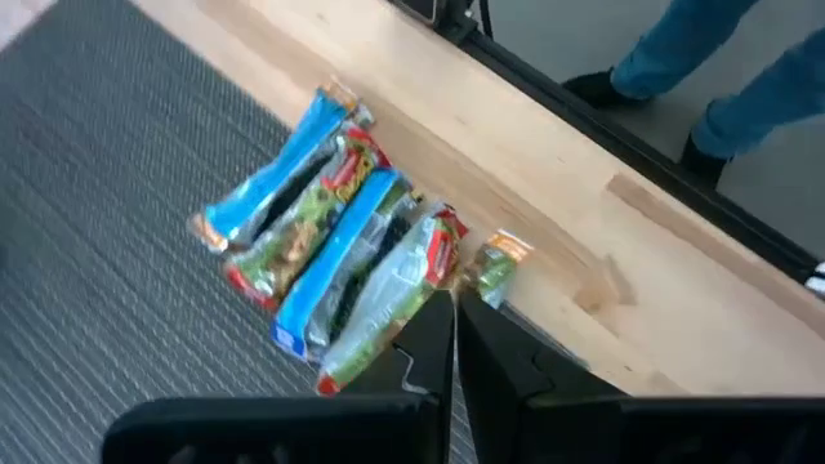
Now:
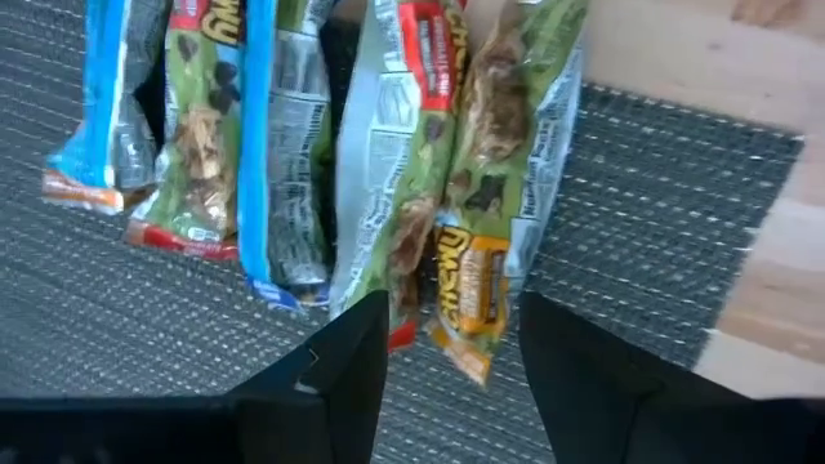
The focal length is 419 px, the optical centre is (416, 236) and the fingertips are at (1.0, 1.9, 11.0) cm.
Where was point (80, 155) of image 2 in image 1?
[225, 213]
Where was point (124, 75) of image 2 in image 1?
[278, 189]
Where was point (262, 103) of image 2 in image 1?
[349, 239]
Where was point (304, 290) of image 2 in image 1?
[311, 345]
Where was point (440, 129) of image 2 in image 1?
[429, 291]
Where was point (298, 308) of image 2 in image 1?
[303, 357]
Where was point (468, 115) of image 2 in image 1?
[445, 290]
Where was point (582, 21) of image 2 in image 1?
[508, 274]
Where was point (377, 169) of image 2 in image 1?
[385, 295]
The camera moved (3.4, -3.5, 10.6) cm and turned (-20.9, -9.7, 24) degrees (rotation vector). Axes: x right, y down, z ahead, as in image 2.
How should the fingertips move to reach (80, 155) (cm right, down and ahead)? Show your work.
Same point in image 1: (225, 213)
Lens distortion: small
Corrected for the turn = (225, 213) rotated by (20.9, 9.7, -24) degrees = (272, 129)
Shift in x = 272 - 80 = 192 px
Pixels from centre = 272 - 416 = -144 px
Depth = (focal length · move right - pixels from centre · move ahead) / shift = (419 · 3.4 - (-144) · 10.6) / 192 = (1424.6 - (-1526.4)) / 192 = 2951 / 192 = 15.4 cm
Right of the camera ≈ -12.5 cm
Down from the camera ≈ -3.0 cm
From the fingertips = (right, down, depth) - fingertips = (-12.5, -3.0, 15.4) - (1.0, 1.9, 11.0) = (-13.5, -4.9, 4.4) cm
Is that point where the fingertips would close? no
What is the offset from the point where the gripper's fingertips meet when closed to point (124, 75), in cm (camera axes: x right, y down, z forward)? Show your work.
Same point in image 1: (278, 189)
Lens distortion: small
Corrected for the turn = (278, 189) rotated by (20.9, 9.7, -24) degrees = (303, 82)
Shift in x = 303 - 124 = 179 px
Pixels from centre = 303 - 416 = -113 px
Depth = (focal length · move right - pixels from centre · move ahead) / shift = (419 · 3.4 - (-113) · 10.6) / 179 = (1424.6 - (-1197.8)) / 179 = 2622.4 / 179 = 14.7 cm
Right of the camera ≈ -10.4 cm
Down from the camera ≈ -5.7 cm
From the fingertips = (right, down, depth) - fingertips = (-10.4, -5.7, 14.7) - (1.0, 1.9, 11.0) = (-11.4, -7.6, 3.7) cm
Is that point where the fingertips would close? no
